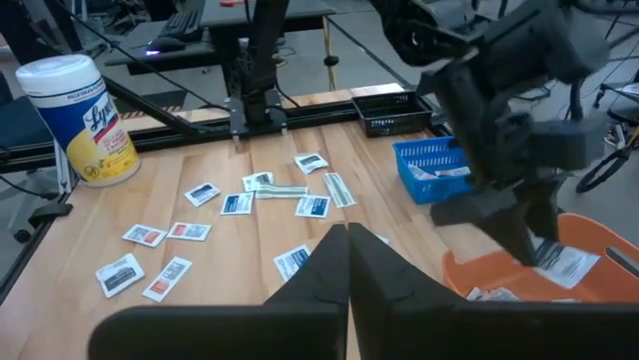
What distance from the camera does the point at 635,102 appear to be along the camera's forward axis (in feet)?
7.800

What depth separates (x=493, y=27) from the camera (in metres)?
0.273

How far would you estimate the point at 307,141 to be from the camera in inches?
27.18

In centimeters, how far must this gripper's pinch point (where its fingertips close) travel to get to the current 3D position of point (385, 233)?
37.9

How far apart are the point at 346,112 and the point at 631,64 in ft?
12.131

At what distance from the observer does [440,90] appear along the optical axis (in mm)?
312

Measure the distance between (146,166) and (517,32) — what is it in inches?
25.28

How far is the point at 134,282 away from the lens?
1.395 ft

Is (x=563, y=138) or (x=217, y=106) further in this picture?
(x=217, y=106)

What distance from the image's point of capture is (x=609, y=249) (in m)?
0.352

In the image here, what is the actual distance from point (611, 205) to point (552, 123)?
1914 millimetres

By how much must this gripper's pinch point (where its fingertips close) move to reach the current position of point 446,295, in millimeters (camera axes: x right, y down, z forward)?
(14, 3, -48)

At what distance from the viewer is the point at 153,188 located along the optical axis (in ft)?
1.925

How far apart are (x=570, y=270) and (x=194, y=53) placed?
1.111 m

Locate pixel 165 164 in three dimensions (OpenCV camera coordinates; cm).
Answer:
(-30.5, -3.5, 64.8)

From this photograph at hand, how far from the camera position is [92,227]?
0.514m

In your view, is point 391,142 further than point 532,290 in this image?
Yes

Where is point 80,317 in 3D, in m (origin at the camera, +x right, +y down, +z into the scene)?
(-0.287, 0.165, 0.389)

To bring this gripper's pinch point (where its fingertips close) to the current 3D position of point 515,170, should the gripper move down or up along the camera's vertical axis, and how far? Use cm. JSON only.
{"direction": "up", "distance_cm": 2.9}

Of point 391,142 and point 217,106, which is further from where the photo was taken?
point 217,106

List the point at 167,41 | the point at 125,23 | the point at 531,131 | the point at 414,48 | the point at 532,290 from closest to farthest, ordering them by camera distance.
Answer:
the point at 531,131 → the point at 414,48 → the point at 532,290 → the point at 167,41 → the point at 125,23

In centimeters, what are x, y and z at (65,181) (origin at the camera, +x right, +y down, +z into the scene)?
(-46.5, -0.1, 59.2)

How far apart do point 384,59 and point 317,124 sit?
3.202 meters

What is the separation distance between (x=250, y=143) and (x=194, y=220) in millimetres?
237

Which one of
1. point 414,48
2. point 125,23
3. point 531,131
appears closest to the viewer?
point 531,131

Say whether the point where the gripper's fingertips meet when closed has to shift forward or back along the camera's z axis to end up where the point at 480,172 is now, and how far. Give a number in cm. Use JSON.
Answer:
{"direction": "forward", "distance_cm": 19.8}

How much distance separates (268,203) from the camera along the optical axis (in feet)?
1.765
